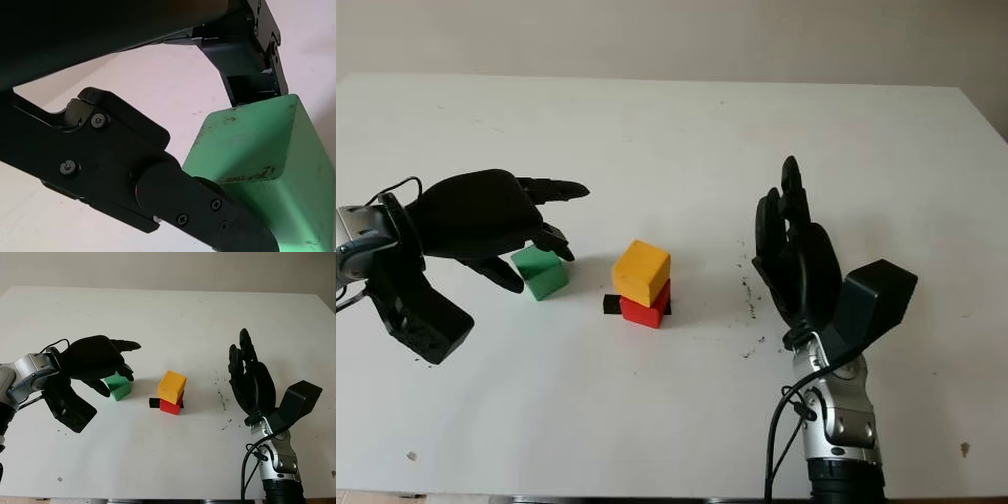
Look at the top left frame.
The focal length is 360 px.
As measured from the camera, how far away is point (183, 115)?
0.999 feet

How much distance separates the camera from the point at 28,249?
28.0 centimetres

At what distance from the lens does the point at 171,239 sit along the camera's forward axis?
0.20 metres

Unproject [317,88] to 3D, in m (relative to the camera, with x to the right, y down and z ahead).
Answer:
(0.098, -0.024, 0.228)

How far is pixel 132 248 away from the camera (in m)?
0.22

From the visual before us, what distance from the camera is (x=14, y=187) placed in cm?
38.5

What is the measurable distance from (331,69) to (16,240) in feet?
0.89

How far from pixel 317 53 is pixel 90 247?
0.21 meters

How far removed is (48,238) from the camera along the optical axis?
0.28m

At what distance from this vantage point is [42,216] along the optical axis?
12.00 inches

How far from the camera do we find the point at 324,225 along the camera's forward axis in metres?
0.15

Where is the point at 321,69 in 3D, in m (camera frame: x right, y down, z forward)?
(0.106, -0.039, 0.239)

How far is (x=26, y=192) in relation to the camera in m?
0.36

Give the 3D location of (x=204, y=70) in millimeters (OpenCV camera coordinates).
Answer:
(35, -54, 343)
